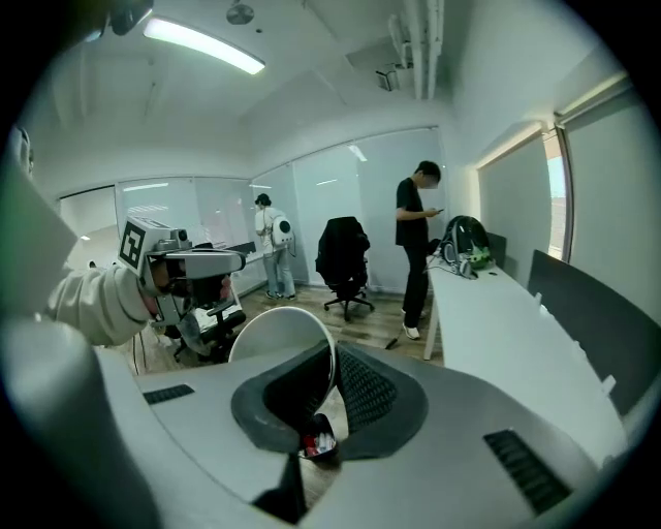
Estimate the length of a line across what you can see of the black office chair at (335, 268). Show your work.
True size ≈ 51.2 cm
Edges: (316, 270), (365, 267)
Size in pixels = √((365 - 316)² + (270 - 267)²) = 49 px
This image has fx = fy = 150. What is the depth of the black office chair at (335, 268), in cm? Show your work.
Distance from the camera = focal length × true size / size in pixels = 150 × 51.2 / 49 = 156.7 cm
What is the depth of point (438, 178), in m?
1.173
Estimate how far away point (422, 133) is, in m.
1.443
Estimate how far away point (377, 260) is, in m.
2.262
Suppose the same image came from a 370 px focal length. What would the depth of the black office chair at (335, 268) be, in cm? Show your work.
Distance from the camera = focal length × true size / size in pixels = 370 × 51.2 / 49 = 386.6 cm
